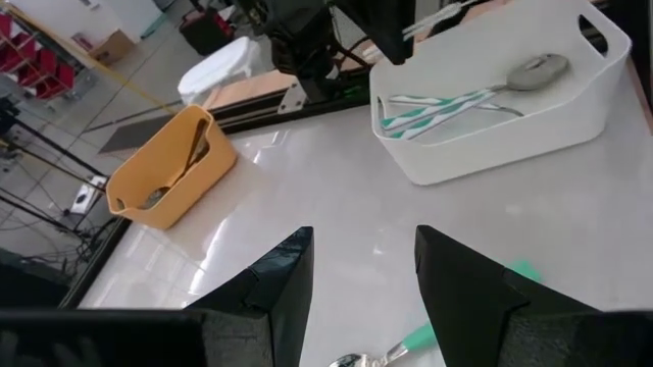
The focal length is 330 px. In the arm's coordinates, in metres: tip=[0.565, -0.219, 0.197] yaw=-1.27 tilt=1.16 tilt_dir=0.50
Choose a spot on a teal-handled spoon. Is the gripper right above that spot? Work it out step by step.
Teal-handled spoon: at (409, 342)
Spot straight below the gripper: below the image
Offset right in the image: about -0.027 m
Offset up in the image: about 0.029 m
Image right, in the arm's axes = (cos(yaw), sin(yaw)) = (cos(-1.27), sin(-1.27)) = (0.296, -0.955)
Image up, in the arm's axes = (-sin(yaw), cos(yaw)) = (0.955, 0.296)
Move = offset right * image right + offset up * image up = -0.027 * (0.296, -0.955) + 0.029 * (0.955, 0.296) = (0.020, 0.034) m
Goal = tip + move = (0.565, -0.219) + (0.020, 0.034) = (0.585, -0.185) m
Distance to move = sqrt(0.020^2 + 0.034^2) = 0.039 m
Lined up (within 0.02 m)? 0.039 >= 0.02, so no
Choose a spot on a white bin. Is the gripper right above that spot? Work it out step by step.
White bin: at (480, 143)
Spot straight below the gripper: below the image
Offset right in the image: about 0.074 m
Offset up in the image: about 0.164 m
Image right, in the arm's axes = (cos(yaw), sin(yaw)) = (cos(-1.27), sin(-1.27)) = (0.296, -0.955)
Image up, in the arm's axes = (-sin(yaw), cos(yaw)) = (0.955, 0.296)
Move = offset right * image right + offset up * image up = 0.074 * (0.296, -0.955) + 0.164 * (0.955, 0.296) = (0.179, -0.022) m
Goal = tip + move = (0.565, -0.219) + (0.179, -0.022) = (0.744, -0.241) m
Distance to move = sqrt(0.179^2 + (-0.022)^2) = 0.180 m
Lined up (within 0.02 m)? 0.180 >= 0.02, so no
